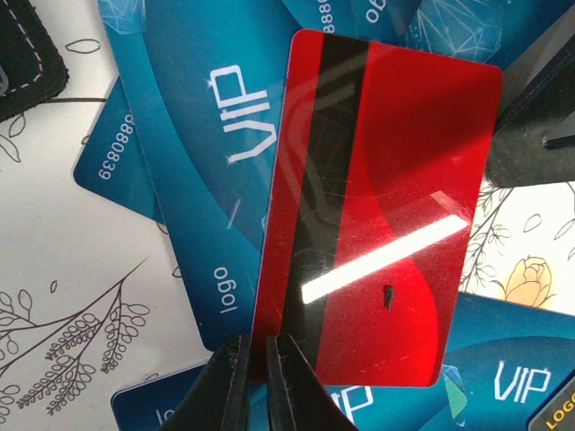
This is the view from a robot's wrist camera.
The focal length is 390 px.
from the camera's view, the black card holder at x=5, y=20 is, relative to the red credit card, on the left.
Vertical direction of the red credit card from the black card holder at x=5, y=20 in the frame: down
